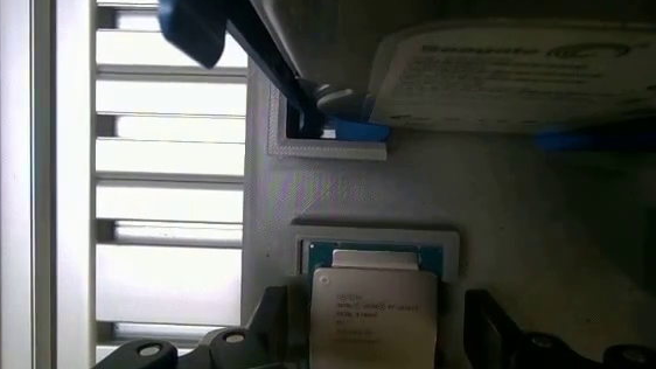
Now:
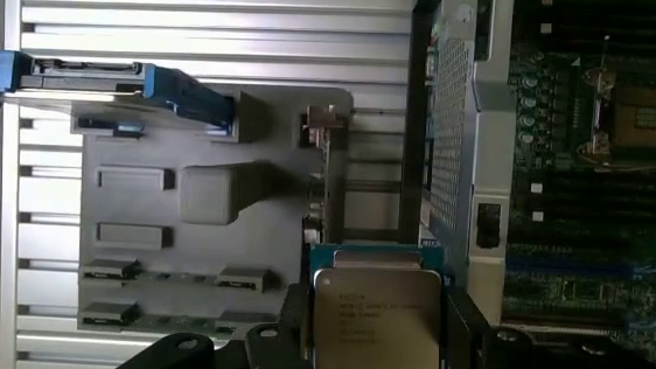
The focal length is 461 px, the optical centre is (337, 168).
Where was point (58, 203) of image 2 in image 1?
[184, 301]
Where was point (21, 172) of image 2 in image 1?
[97, 232]
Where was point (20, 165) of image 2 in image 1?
[94, 217]
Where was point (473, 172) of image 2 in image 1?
out of view
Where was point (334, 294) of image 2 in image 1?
moved
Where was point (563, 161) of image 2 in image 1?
out of view
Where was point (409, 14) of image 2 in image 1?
out of view
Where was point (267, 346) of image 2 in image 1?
on the gripper
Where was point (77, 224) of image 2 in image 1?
hidden
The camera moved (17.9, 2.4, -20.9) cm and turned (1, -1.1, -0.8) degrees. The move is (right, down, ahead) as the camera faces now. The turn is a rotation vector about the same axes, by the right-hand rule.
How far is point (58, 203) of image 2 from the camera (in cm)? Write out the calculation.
In image 1: (184, 301)
Lens distortion: small
Corrected for the turn = (184, 301) rotated by (-1, 1.1, 0.8) degrees = (191, 307)
Disparity in x = 191 - 58 = 133 px
Pixels from centre = 191 - 337 = -146 px
Depth = (focal length * move right - pixels from centre * move ahead) / disparity = (461 * 17.9 - (-146) * (-20.9)) / 133 = (8251.9 - 3051.4) / 133 = 5200.5 / 133 = 39.1 cm
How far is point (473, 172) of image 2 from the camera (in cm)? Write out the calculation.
In image 1: out of view, so can't triangulate
Depth by eye ≈ 19.9 cm
